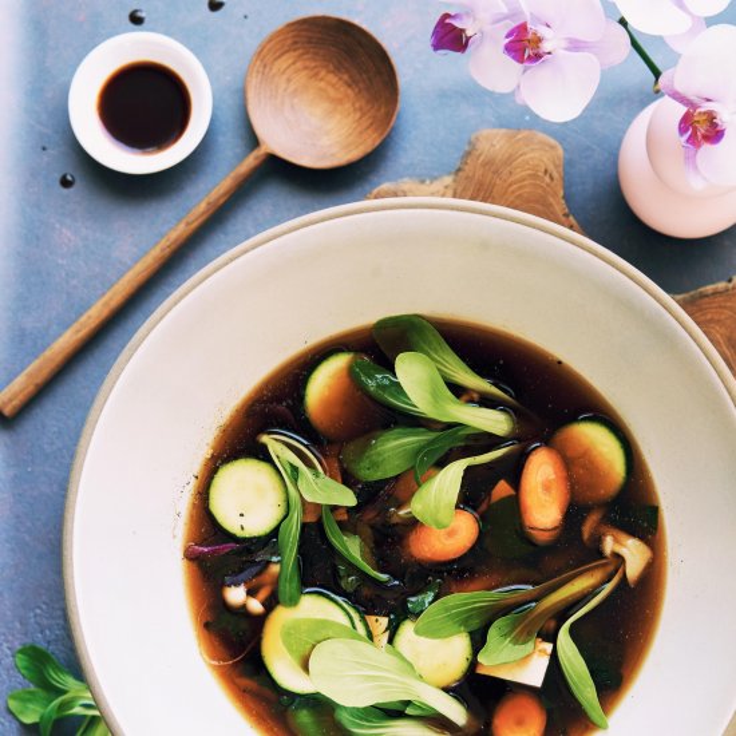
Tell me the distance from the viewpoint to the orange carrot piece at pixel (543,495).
around 21.7 inches
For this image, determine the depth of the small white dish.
around 23.0 inches
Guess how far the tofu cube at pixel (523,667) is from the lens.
around 21.6 inches
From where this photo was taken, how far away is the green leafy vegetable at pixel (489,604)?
around 21.2 inches
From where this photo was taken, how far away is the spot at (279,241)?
around 20.3 inches
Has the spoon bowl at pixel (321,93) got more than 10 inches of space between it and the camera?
yes
